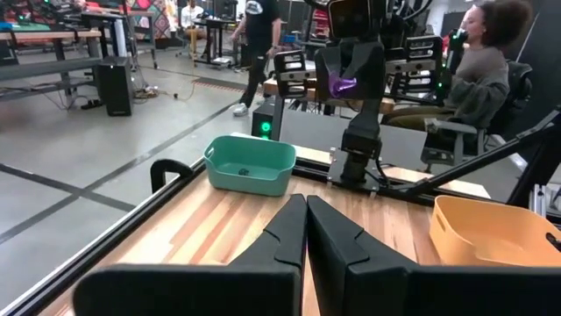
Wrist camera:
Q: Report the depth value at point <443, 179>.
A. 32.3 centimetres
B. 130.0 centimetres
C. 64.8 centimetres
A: C
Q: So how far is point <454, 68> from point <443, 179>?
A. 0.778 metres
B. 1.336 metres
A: B
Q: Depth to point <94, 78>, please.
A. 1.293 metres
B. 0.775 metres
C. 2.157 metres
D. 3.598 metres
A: D
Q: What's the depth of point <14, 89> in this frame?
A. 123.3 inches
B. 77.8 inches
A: A
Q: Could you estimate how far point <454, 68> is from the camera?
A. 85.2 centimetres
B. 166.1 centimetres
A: B
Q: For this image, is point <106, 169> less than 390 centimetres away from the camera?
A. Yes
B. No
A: A
